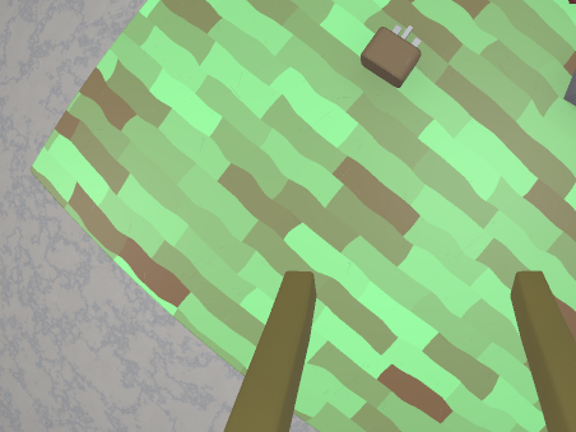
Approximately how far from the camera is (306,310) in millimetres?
144

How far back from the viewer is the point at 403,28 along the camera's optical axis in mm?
416

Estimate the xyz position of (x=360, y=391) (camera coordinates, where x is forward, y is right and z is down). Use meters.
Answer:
(0.451, 0.069, 0.180)

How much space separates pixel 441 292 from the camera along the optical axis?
43.0cm

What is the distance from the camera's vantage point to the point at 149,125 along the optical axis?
0.463m

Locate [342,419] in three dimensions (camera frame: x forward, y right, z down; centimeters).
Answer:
(45.6, 5.0, 21.4)

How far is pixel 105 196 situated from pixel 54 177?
0.074 m

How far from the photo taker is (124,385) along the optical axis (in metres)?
1.449

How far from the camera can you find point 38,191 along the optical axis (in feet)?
4.741

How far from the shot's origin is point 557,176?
0.403 metres

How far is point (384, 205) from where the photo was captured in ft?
1.418

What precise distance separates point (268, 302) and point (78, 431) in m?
1.486
